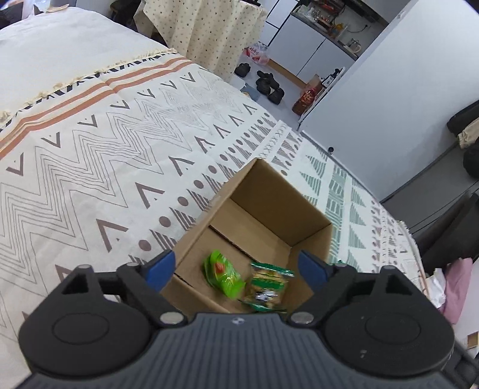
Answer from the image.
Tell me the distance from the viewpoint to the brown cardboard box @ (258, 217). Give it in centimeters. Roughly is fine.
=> 35
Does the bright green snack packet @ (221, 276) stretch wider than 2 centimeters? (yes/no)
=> yes
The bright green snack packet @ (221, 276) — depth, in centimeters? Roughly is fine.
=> 24
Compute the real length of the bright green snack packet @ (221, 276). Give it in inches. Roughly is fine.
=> 2
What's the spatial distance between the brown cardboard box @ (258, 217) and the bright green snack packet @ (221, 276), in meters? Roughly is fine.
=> 0.13
